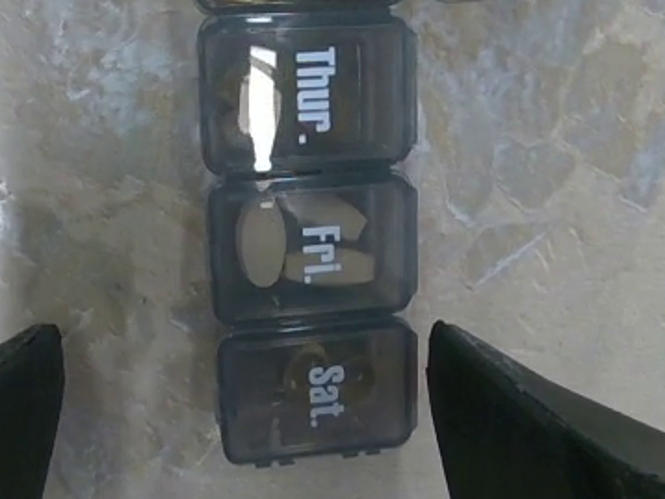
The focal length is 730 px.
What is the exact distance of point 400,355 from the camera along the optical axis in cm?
14.6

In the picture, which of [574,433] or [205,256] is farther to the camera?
[205,256]

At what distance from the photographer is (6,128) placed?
0.138m

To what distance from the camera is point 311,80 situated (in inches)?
5.09

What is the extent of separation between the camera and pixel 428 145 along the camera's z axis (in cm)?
16.1

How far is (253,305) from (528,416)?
0.057 m

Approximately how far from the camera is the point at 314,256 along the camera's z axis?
137 millimetres

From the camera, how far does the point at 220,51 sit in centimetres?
12.5

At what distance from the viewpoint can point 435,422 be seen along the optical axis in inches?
5.67

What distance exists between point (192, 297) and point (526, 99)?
84mm

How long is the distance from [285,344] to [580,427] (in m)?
0.059

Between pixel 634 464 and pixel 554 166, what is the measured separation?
0.097 m

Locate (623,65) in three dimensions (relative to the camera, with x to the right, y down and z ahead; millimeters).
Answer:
(64, -40, 168)

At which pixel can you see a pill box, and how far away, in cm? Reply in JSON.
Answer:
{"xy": [311, 260], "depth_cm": 13.7}

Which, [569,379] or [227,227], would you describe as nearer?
[227,227]

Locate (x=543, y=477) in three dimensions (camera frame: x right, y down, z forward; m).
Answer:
(0.026, 0.029, 0.095)

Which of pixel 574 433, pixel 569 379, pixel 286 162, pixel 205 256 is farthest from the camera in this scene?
pixel 569 379

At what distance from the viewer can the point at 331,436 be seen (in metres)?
0.145
